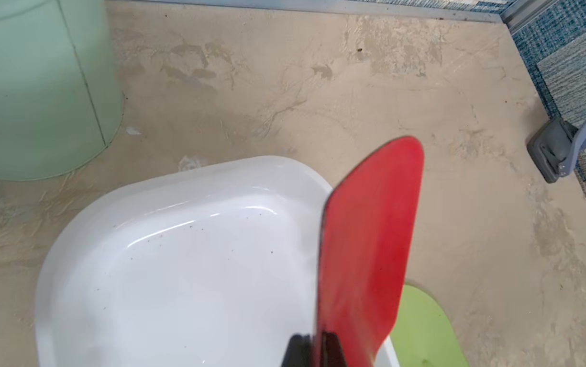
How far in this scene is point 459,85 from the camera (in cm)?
39.9

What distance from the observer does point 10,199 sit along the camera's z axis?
20.4 centimetres

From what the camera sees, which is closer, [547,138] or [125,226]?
[125,226]

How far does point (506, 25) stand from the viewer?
516mm

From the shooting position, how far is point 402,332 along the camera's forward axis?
270 mm

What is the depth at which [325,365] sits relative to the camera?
0.264ft

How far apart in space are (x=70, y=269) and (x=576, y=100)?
0.66 meters

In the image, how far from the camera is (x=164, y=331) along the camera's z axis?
0.21m

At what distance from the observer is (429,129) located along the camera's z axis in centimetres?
35.6

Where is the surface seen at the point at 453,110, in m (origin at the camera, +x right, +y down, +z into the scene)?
(0.200, -0.086, 0.382)

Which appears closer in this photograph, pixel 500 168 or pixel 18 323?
pixel 18 323

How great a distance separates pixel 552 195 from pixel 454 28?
9.90 inches

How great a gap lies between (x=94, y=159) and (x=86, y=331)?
3.99 inches

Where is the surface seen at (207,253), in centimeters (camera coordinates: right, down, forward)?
(-5.9, 4.5, 23.3)

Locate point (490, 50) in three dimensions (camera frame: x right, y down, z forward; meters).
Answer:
(0.294, -0.186, 0.447)

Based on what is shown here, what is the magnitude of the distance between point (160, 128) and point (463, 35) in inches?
16.60

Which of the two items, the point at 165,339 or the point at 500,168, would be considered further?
the point at 500,168

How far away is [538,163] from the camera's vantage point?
0.40m

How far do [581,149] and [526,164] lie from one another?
9.9 cm

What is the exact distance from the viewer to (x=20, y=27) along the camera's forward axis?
11.2 centimetres

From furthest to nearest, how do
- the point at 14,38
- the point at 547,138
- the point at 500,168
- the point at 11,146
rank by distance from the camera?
the point at 547,138, the point at 500,168, the point at 11,146, the point at 14,38

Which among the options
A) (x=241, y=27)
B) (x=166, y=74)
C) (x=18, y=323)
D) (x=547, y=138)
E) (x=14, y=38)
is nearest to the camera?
(x=14, y=38)

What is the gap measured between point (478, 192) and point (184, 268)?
1.039 ft
